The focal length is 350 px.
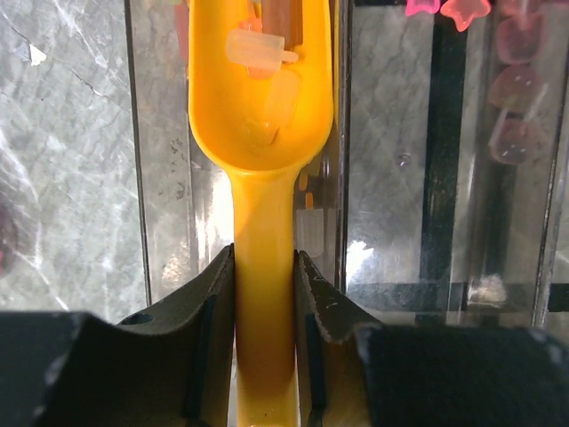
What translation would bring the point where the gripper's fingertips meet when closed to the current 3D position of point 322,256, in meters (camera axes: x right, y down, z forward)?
(0.028, 0.006, 0.050)

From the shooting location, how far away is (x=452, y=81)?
17.8cm

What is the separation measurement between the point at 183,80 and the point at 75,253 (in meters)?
0.121

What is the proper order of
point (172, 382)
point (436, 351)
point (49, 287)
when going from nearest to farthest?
point (436, 351) → point (172, 382) → point (49, 287)

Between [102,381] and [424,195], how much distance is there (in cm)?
18.2

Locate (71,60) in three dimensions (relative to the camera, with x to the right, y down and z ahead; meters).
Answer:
(-0.115, -0.085, 0.187)

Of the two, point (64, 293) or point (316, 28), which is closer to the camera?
point (316, 28)

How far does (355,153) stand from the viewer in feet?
0.616

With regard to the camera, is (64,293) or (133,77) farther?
(64,293)

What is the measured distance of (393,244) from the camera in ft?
0.643

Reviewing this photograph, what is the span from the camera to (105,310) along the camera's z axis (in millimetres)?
214

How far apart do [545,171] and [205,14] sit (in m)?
0.188

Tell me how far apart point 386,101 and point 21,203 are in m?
0.217

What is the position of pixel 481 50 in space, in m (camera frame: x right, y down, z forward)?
(0.100, -0.084, 0.175)

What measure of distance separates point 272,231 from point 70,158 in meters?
0.143

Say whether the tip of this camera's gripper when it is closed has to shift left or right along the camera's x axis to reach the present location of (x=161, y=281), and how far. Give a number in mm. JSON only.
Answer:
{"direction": "left", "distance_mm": 67}

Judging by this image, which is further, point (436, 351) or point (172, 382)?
point (172, 382)

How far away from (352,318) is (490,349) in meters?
0.047

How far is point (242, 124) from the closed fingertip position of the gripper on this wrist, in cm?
6.0

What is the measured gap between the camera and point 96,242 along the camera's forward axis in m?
0.206

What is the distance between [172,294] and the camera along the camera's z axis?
9.4 centimetres

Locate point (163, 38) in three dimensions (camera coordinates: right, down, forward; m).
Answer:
(-0.064, -0.094, 0.183)

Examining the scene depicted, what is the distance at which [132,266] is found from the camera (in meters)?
0.208

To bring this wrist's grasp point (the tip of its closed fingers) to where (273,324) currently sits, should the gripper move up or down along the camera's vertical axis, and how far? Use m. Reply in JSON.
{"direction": "down", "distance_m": 0.021}

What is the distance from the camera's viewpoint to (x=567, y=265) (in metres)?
0.193

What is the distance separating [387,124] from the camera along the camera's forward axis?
7.25 inches

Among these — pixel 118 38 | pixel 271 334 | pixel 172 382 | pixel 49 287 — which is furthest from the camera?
pixel 49 287
